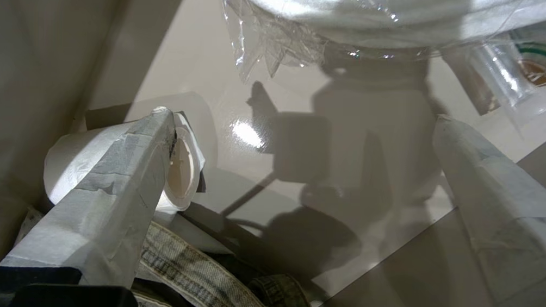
Point (x=516, y=68) is it farther from camera than point (x=510, y=135)? (Y/N) -> N.
Point (x=376, y=192) is how far from the camera, in mm? -> 257 mm.
How far is point (x=516, y=68) to point (x=179, y=260), in mm? -> 234 mm.
